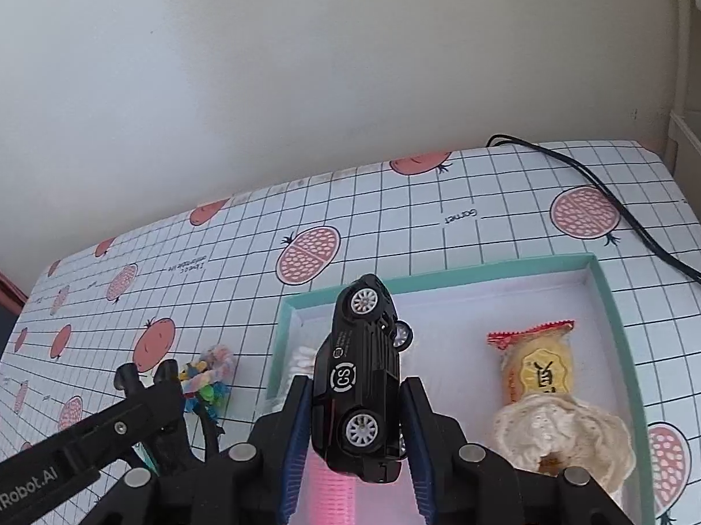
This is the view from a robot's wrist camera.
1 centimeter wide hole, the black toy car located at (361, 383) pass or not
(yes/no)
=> No
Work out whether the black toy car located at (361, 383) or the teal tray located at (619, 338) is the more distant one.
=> The teal tray
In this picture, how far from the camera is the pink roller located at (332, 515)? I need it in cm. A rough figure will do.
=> Approx. 16 centimeters
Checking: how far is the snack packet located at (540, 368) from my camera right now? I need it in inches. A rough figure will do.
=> Approx. 7 inches
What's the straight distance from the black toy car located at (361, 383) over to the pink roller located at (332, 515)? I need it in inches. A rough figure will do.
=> Approx. 4 inches
